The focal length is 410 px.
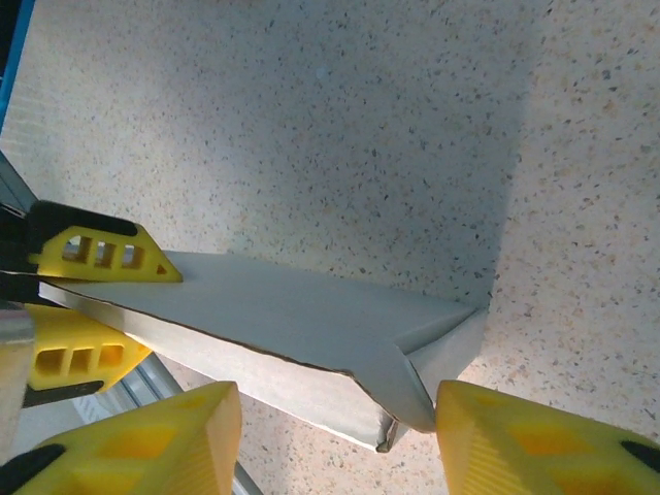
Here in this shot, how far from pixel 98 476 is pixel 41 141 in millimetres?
560

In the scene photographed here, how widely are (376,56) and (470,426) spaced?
23.9 cm

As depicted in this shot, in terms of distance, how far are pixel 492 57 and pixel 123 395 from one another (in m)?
0.42

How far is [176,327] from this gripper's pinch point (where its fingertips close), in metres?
0.07

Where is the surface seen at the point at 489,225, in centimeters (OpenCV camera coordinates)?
(8.5, -1.4, 21.8)

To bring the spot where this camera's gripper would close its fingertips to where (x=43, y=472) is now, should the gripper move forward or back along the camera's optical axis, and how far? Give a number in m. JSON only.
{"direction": "back", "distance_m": 0.035}

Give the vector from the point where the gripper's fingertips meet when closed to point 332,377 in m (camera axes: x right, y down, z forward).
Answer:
(-0.001, -0.002, 0.010)

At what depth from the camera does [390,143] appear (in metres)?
0.25

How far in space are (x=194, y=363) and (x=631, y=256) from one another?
7.74 inches

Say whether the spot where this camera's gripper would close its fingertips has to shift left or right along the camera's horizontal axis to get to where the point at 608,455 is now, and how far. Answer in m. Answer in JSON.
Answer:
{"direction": "right", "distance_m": 0.040}

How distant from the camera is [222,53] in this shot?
32.5cm

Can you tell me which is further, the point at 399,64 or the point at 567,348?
the point at 399,64

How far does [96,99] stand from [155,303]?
0.37m

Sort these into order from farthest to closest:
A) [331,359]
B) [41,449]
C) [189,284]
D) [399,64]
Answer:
[399,64]
[189,284]
[331,359]
[41,449]

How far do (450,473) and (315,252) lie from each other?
20.4cm

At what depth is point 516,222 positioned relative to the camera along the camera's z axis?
211 millimetres

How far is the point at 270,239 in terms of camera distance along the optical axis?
0.30 m

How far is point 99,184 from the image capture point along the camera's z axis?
419 millimetres

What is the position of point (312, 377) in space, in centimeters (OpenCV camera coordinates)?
(-0.5, 3.4, 10.7)

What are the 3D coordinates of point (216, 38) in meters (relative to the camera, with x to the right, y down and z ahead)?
(-0.095, -0.175, 0.329)

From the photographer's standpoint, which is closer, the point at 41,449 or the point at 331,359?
the point at 41,449

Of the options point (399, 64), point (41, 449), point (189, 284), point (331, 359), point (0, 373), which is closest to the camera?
point (41, 449)

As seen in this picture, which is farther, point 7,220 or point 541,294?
point 541,294

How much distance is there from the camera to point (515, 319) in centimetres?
21.1

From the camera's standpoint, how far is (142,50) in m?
0.38

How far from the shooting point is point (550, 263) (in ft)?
0.67

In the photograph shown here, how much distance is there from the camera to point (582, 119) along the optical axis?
0.20 meters
